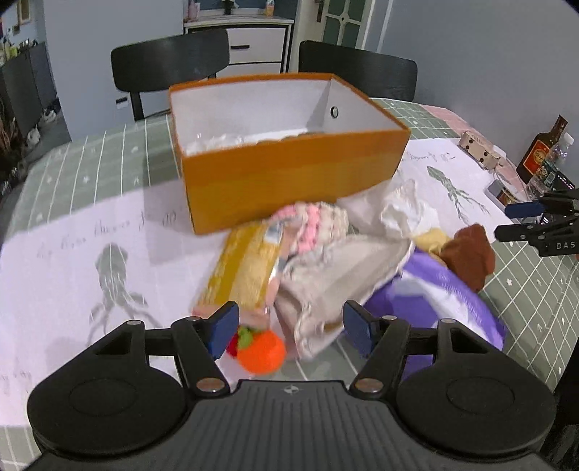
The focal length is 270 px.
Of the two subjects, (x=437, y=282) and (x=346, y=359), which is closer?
(x=437, y=282)

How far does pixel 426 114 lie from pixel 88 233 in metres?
0.877

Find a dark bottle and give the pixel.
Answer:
(539,152)

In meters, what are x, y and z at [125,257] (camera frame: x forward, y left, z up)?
(0.282, 0.199, -0.021)

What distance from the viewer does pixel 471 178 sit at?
0.501 m

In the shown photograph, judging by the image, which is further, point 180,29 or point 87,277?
point 180,29

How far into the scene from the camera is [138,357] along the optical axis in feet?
0.213

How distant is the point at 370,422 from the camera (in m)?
0.046

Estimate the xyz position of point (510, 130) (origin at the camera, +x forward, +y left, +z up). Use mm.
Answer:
(617, -718, 360)

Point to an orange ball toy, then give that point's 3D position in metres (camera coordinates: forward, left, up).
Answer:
(261,350), at (0.204, 0.024, -0.087)

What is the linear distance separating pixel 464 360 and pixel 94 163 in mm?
546

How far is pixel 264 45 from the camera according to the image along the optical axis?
1624 mm

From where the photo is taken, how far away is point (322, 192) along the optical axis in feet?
1.127

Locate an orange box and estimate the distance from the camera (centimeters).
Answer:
(290, 181), 30.5 centimeters

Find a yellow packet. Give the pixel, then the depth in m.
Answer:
(246, 268), 0.236 m

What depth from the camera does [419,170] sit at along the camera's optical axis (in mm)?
474

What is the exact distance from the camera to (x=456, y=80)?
2.406 ft

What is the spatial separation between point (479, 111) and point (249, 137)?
0.821 meters

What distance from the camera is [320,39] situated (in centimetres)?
154.3

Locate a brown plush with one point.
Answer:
[470,254]

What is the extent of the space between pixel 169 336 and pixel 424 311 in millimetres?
188

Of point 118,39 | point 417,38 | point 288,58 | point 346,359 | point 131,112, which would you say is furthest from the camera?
point 288,58
